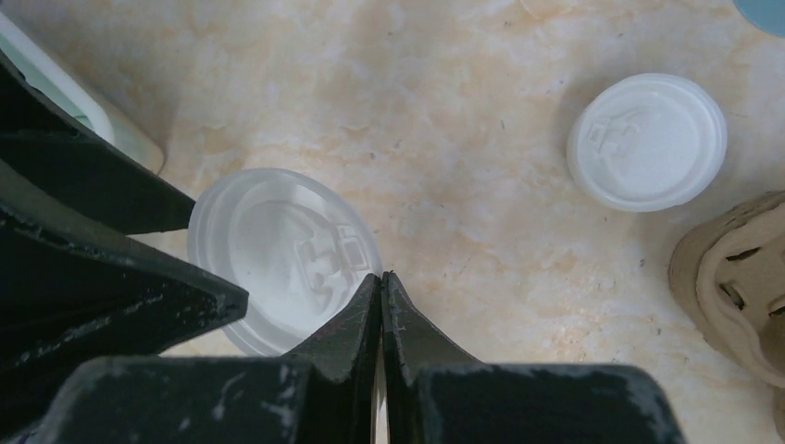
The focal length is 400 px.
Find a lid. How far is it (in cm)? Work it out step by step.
Location: (647, 142)
Edge pixels: (600, 96), (697, 193)
Apparent span = √((697 − 600)² + (193 − 96)²) = 137 px
Physical span ≈ 9.1 cm
Depth = focal length × physical span / apparent span = 400 × 9.1 / 137 = 26.6 cm
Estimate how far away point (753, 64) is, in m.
0.293
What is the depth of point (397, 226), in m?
0.362
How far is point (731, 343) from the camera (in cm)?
23.6
